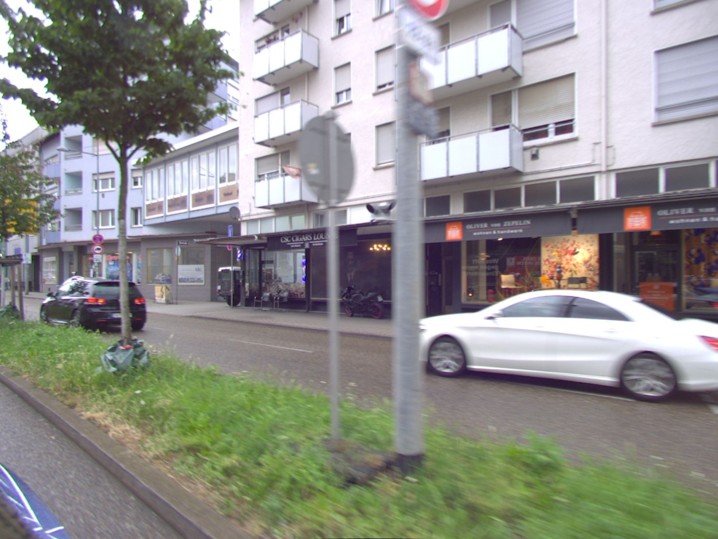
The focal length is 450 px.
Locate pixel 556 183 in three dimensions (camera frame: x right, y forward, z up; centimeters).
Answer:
(576, 1283, 243)

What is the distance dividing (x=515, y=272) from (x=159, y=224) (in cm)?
2252

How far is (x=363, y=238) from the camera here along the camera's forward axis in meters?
17.4

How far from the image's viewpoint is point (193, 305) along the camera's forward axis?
2717 cm

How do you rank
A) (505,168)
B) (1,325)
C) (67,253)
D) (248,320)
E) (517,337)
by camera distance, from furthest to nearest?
(67,253) → (248,320) → (505,168) → (1,325) → (517,337)

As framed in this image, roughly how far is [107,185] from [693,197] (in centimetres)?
3967

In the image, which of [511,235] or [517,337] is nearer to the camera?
[517,337]

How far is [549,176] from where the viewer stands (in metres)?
12.8

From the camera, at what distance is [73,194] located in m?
35.9

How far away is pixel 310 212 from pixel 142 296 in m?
8.60

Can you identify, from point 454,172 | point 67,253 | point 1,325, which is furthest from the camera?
point 67,253

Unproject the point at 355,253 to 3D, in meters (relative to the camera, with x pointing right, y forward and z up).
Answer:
(-0.11, 17.54, 0.61)

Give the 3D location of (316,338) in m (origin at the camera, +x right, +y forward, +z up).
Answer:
(-1.18, 12.59, -1.88)

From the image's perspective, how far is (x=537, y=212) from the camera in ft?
35.5

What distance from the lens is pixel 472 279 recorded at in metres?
16.9

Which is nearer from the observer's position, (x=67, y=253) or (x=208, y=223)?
(x=208, y=223)

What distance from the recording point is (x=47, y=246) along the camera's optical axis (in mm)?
38320

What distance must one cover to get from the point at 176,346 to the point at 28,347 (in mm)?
3061

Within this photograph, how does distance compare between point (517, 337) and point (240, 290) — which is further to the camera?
point (240, 290)

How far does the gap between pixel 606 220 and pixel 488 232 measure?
276 cm

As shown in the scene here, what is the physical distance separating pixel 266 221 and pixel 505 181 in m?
11.7

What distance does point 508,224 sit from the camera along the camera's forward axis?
1135 centimetres

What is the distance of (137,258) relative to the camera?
33653 mm
